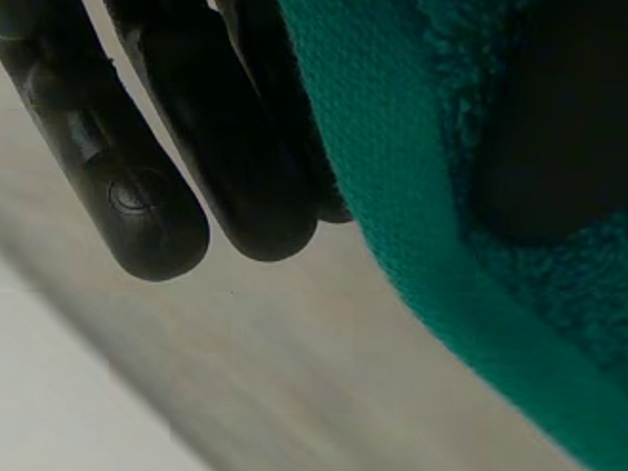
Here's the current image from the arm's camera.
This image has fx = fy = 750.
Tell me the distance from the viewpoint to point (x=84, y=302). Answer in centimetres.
62.3 cm.
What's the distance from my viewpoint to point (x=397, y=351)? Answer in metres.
0.575 m.
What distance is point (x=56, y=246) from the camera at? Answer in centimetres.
62.6 cm.
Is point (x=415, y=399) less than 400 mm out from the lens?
No.
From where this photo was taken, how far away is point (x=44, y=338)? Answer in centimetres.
62.3 cm.
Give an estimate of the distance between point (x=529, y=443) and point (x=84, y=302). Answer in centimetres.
37.3 cm.
